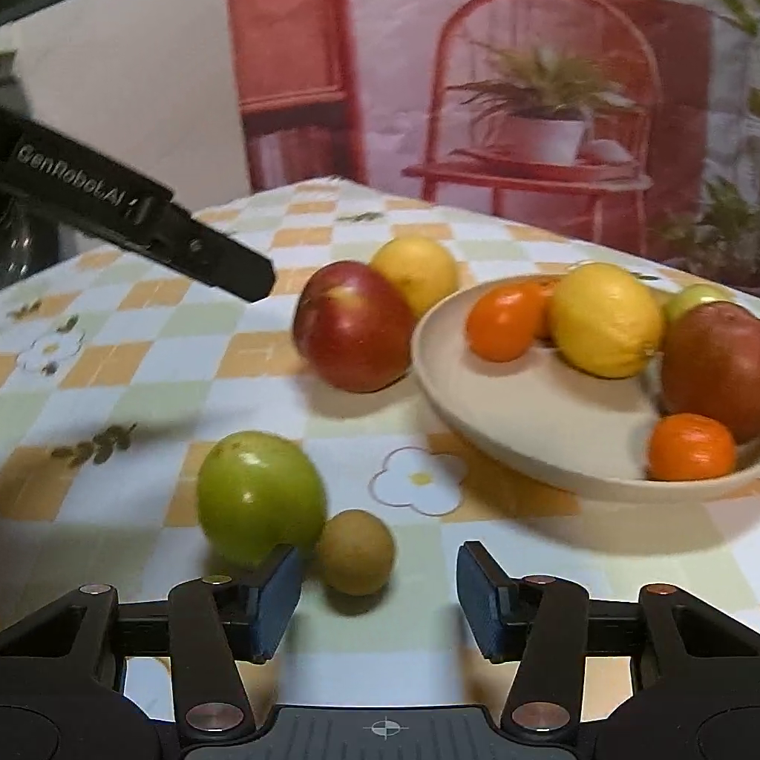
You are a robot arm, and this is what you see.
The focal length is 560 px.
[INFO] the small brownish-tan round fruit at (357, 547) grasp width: 0.023 m
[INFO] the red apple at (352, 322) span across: 0.054 m
